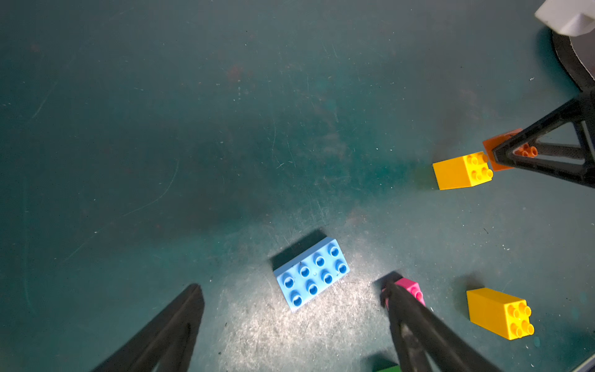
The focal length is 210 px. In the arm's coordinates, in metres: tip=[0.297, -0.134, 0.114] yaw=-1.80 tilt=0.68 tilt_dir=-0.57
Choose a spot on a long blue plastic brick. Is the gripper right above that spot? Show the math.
Long blue plastic brick: at (310, 273)
Where the gripper would land: (266, 259)
Gap right in the image ≈ 0.035 m
Gap up in the image ≈ -0.009 m
Image right, in the arm's axes = (cos(yaw), sin(yaw)) = (cos(-1.80), sin(-1.80)) = (-0.227, -0.974)
Image up, in the arm's axes = (-sin(yaw), cos(yaw)) = (0.974, -0.227)
Move = gap right × image right + gap up × image up = 0.035 × (-0.227, -0.974) + (-0.009) × (0.974, -0.227) = (-0.017, -0.032) m
New position = tip + move = (0.297, -0.134) + (-0.017, -0.032) = (0.280, -0.166) m
Length of the move = √((-0.017)² + (-0.032)²) = 0.036 m
Lined up (within 0.02 m)? 0.036 ≥ 0.02, so no
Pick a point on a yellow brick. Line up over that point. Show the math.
Yellow brick: at (465, 171)
Where the gripper would land: (266, 259)
Gap right in the image ≈ 0.200 m
Gap up in the image ≈ 0.080 m
Image right, in the arm's axes = (cos(yaw), sin(yaw)) = (cos(-1.80), sin(-1.80)) = (-0.227, -0.974)
Image up, in the arm's axes = (-sin(yaw), cos(yaw)) = (0.974, -0.227)
Move = gap right × image right + gap up × image up = 0.200 × (-0.227, -0.974) + 0.080 × (0.974, -0.227) = (0.033, -0.213) m
New position = tip + move = (0.297, -0.134) + (0.033, -0.213) = (0.330, -0.347) m
Length of the move = √(0.033² + (-0.213)²) = 0.216 m
Lined up to begin with (within 0.02 m)? 0.216 ≥ 0.02, so no
